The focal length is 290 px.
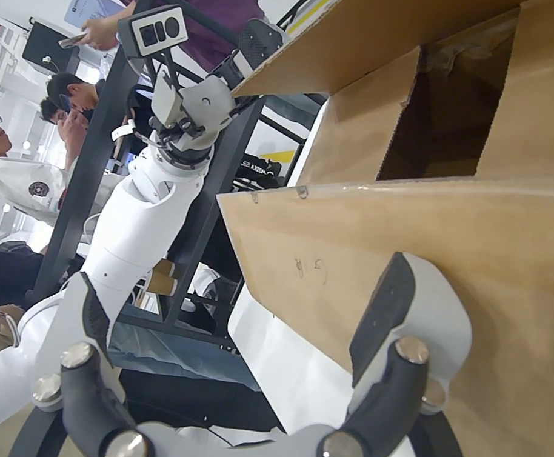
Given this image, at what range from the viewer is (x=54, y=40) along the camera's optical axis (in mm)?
2663

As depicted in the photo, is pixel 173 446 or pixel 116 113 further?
pixel 116 113

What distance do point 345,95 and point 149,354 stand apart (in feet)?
3.08

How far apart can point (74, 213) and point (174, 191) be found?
436 mm

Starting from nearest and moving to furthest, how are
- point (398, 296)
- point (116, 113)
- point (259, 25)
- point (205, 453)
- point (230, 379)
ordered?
1. point (205, 453)
2. point (398, 296)
3. point (259, 25)
4. point (116, 113)
5. point (230, 379)

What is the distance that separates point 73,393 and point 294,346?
0.47 metres

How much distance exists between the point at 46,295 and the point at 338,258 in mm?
789

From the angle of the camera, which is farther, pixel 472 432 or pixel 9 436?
pixel 9 436

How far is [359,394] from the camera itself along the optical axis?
7.6 centimetres

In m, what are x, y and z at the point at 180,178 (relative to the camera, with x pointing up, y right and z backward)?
(0.062, -0.132, -0.382)

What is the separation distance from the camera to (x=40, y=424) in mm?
63

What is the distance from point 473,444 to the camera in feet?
0.35

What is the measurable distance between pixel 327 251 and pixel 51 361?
12.3 centimetres

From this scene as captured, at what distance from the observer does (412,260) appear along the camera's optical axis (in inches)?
3.87

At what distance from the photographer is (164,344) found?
3.096ft

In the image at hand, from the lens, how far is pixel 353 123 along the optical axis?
0.28 metres

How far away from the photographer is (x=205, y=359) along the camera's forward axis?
1028 mm

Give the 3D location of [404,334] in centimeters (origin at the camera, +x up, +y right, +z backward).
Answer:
(-3.0, 3.4, -8.1)

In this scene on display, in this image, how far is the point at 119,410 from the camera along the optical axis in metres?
0.06

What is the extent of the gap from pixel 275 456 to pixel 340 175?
0.774ft

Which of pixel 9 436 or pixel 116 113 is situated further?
pixel 116 113

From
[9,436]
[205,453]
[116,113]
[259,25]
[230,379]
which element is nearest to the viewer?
[205,453]

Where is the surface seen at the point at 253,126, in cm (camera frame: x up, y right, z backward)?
(25.0, -6.7, -75.1)
